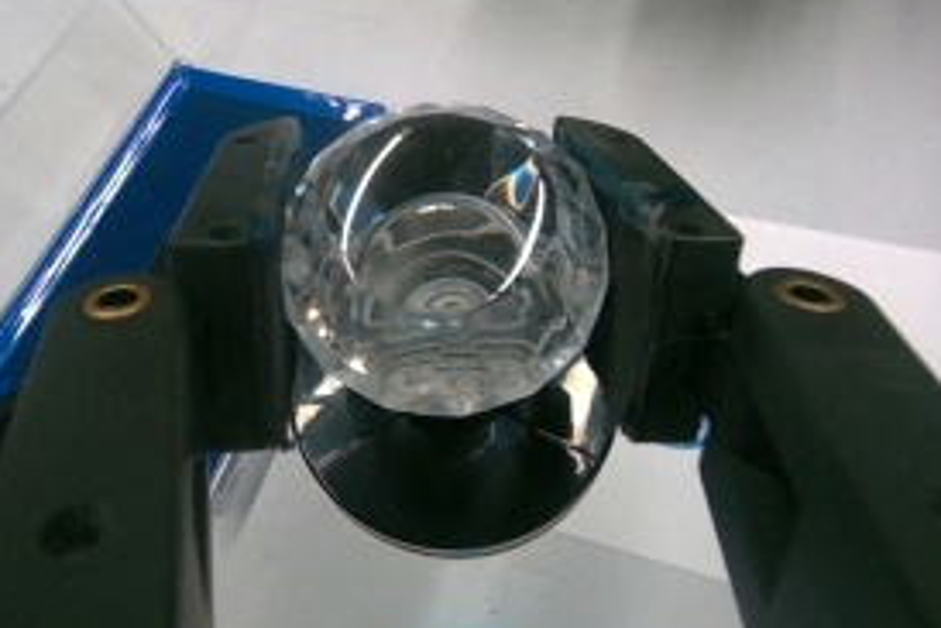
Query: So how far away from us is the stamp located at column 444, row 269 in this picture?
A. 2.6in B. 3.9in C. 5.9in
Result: B
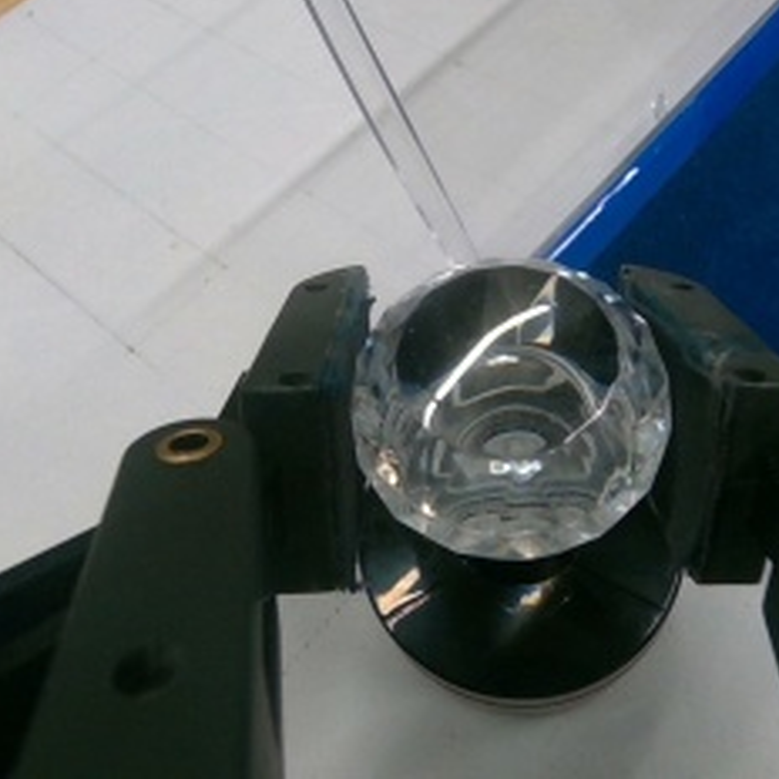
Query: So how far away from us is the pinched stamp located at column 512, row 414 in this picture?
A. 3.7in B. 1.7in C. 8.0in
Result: A
